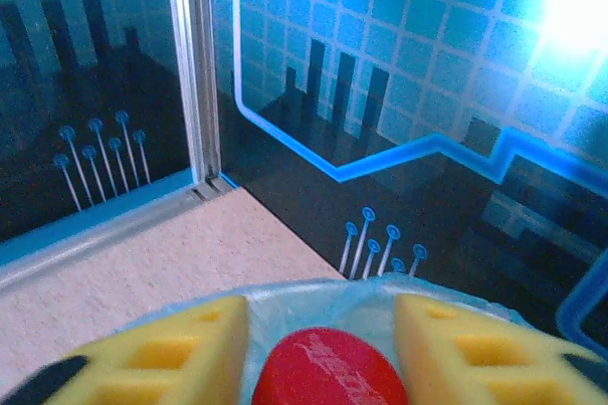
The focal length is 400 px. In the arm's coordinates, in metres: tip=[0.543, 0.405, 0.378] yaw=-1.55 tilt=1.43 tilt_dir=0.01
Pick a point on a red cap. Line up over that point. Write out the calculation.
Red cap: pixel (321, 365)
Where the gripper would land: below the image
Error right in the image ≈ -0.001 m
Error up in the image ≈ -0.016 m (measured in the arm's xy plane; from this camera angle, the point appears above the landing spot)
Image right, in the arm's axes = (cos(yaw), sin(yaw)) = (cos(-1.55), sin(-1.55)) = (0.021, -1.000)
Image up, in the arm's axes = (-sin(yaw), cos(yaw)) = (1.000, 0.021)
Move = error right * image right + error up * image up = -0.001 * (0.021, -1.000) + (-0.016) * (1.000, 0.021) = (-0.016, 0.001) m
Target = tip + move = (0.543, 0.405) + (-0.016, 0.001) = (0.527, 0.406) m
Length of the move = sqrt((-0.016)^2 + 0.001^2) = 0.016 m
Lined up before moving (within 0.02 m)? 0.016 < 0.02, so yes
